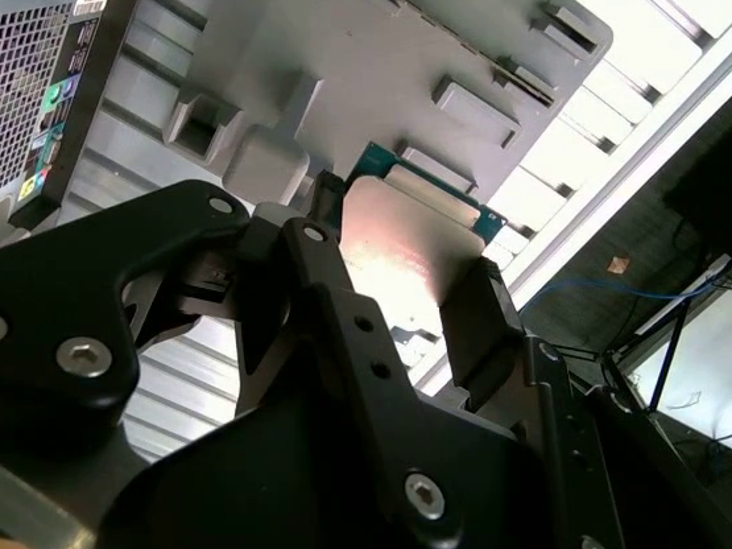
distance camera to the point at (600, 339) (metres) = 1.51
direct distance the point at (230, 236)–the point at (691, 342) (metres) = 1.49
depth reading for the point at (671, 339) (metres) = 1.23
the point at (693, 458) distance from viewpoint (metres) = 1.71
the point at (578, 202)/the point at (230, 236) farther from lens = point at (578, 202)
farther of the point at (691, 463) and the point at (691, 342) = point at (691, 463)
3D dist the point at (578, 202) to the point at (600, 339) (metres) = 1.27
